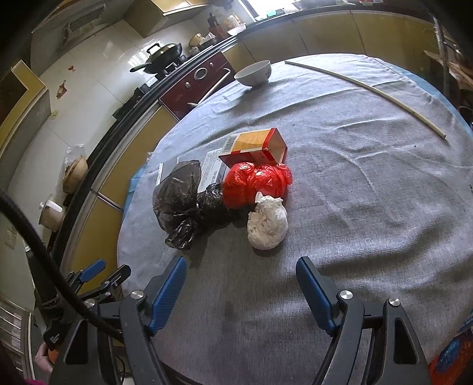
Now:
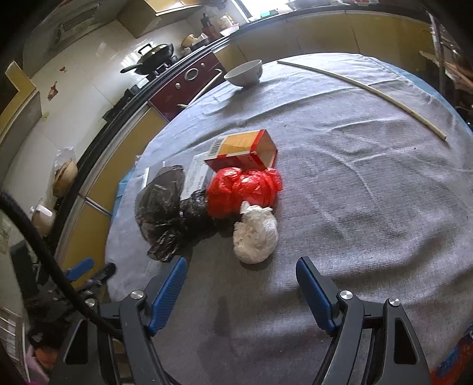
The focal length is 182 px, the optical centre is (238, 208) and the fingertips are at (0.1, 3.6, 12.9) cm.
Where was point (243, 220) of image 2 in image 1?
[256, 210]
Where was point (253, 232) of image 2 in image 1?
[266, 220]
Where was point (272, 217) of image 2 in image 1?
[282, 208]
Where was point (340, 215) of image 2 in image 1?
[345, 206]
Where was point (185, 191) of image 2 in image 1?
[200, 185]
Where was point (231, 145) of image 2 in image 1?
[244, 142]
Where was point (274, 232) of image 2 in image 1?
[285, 221]
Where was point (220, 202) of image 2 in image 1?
[235, 194]
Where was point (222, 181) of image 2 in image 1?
[237, 174]
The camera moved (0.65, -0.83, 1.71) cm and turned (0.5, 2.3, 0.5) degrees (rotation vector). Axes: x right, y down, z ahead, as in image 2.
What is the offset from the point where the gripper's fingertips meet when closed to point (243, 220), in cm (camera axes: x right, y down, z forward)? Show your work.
Same point in image 1: (256, 210)
Lens distortion: small
Corrected for the turn = (256, 210) rotated by (-0.5, -2.3, -0.5) degrees = (249, 211)
Disparity in y = 211 - 220 = -9 px, too small to triangulate
Estimated depth: about 18.2 cm
Right of the camera = (x - centre x) * depth / focal length = (243 - 238) * 18.2 / 182 = 0.5 cm
Down from the camera = (y - centre y) * depth / focal length = (220 - 208) * 18.2 / 182 = 1.2 cm
From the fingertips = (right, down, depth) - fingertips = (0.5, 1.2, 18.2) - (0.1, 3.6, 12.9) = (0.4, -2.4, 5.3) cm
Between the fingers? no
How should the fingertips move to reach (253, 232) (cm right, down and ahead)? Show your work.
Same point in image 1: (266, 220)
Lens distortion: small
Corrected for the turn = (266, 220) rotated by (-0.5, -2.3, -0.5) degrees = (259, 221)
Disparity in y = 221 - 232 = -11 px
Pixels from centre = 221 - 208 = 13 px
Depth = (focal length * move down - pixels from centre * move ahead) / disparity = (182 * (-0.83) - 13 * 1.71) / (-11) = (-151.06 - 22.23) / (-11) = -173.29 / (-11) = 15.8 cm
Right of the camera = (x - centre x) * depth / focal length = (253 - 238) * 15.8 / 182 = 1.3 cm
Down from the camera = (y - centre y) * depth / focal length = (232 - 208) * 15.8 / 182 = 2.1 cm
From the fingertips = (right, down, depth) - fingertips = (1.3, 2.1, 15.8) - (0.1, 3.6, 12.9) = (1.2, -1.5, 2.9) cm
Between the fingers? no
